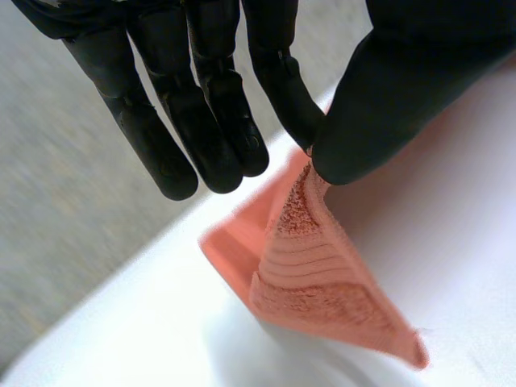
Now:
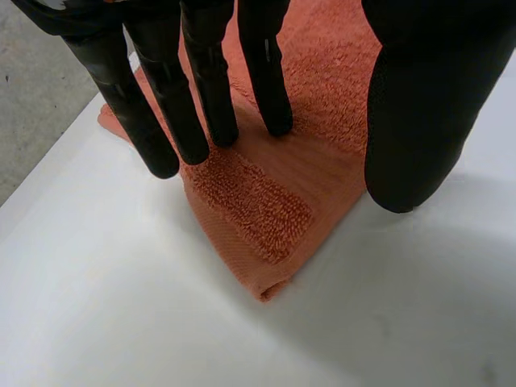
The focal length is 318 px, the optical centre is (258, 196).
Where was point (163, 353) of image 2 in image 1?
out of view
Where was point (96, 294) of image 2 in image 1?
out of view
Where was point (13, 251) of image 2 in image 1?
[104, 347]
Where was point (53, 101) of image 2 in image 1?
[163, 207]
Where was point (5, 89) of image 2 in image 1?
[131, 195]
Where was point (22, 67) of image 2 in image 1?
[149, 180]
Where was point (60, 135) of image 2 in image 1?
[159, 234]
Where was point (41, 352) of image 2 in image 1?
out of view
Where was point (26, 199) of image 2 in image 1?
[122, 293]
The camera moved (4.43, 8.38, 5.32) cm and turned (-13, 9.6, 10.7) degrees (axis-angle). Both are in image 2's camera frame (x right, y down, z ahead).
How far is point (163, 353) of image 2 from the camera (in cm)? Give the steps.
Match in image 1: out of view, so can't triangulate
Depth by eye ≈ 23.1 cm
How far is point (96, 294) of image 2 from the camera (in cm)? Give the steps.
Match in image 1: out of view, so can't triangulate
Depth by eye ≈ 28.6 cm
